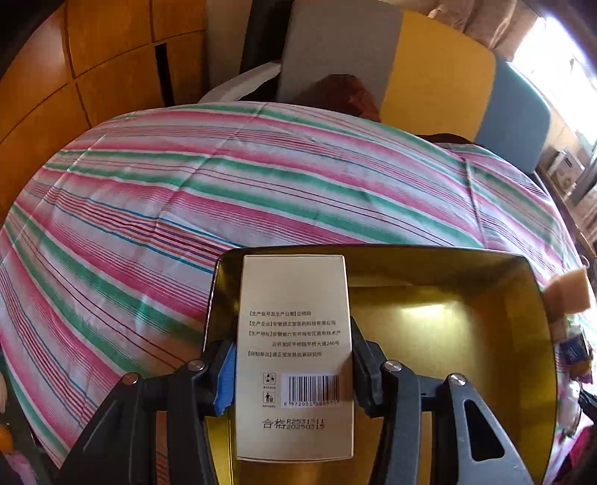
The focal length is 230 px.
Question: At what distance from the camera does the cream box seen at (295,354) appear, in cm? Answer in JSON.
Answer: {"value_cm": 8.5}

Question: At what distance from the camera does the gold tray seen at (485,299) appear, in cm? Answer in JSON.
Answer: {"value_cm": 16.8}

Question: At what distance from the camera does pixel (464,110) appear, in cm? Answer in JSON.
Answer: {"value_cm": 50.2}

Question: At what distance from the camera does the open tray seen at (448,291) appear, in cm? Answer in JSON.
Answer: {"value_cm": 16.7}

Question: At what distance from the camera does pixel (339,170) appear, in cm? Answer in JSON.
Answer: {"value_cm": 24.0}

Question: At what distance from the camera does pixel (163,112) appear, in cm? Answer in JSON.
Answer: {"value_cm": 32.3}

